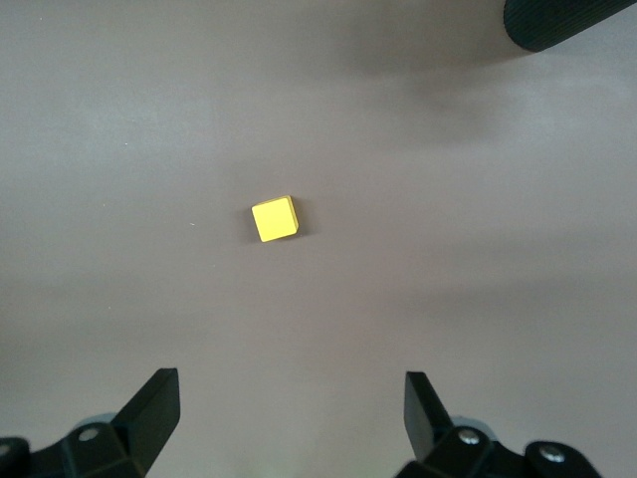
Prompt: Lateral offset, tool tip to the block?
Response: Left by 4.8 centimetres

Prompt: Please tell me how far I should go up or down in the gripper's own frame to center on the block.
Response: Up by 4.7 centimetres

Prompt: How far is the block beyond where the jaws currently end, along the gripper axis?
Response: 35.4 centimetres

